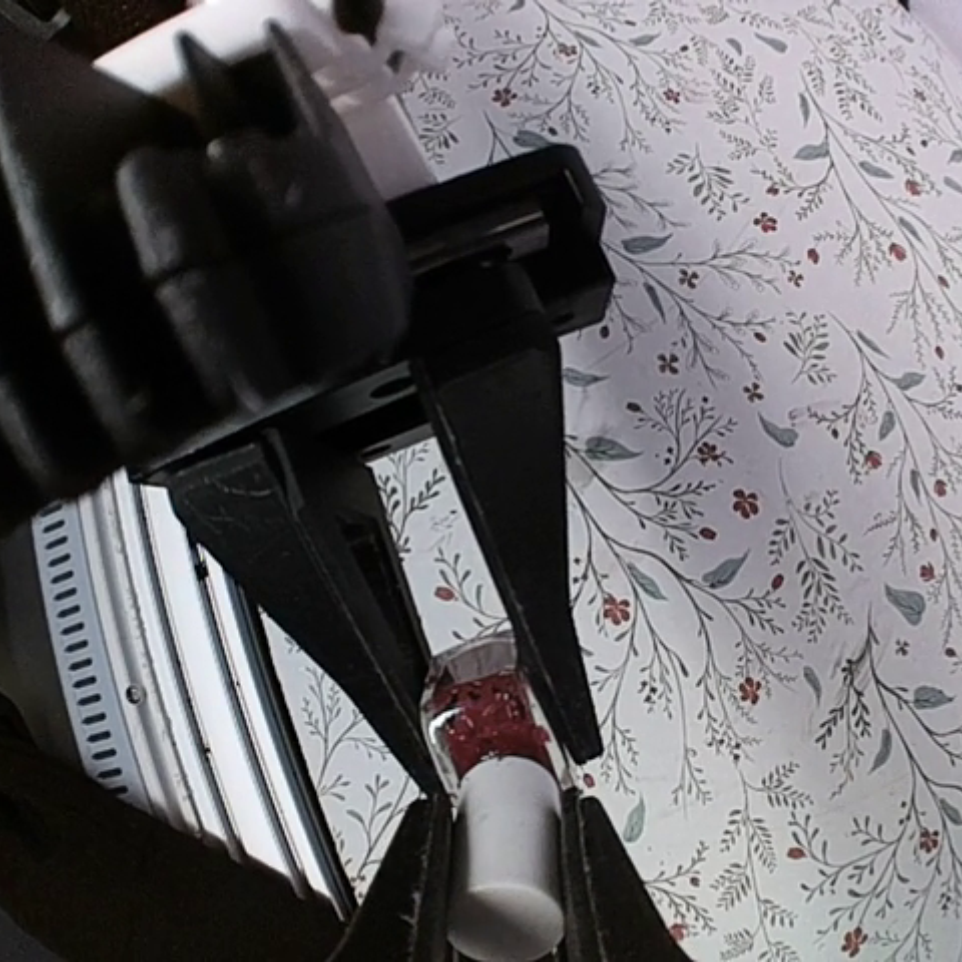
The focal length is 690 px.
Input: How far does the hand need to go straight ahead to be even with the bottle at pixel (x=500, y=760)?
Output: 0.009 metres.
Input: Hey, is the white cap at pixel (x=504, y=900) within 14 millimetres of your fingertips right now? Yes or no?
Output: No.
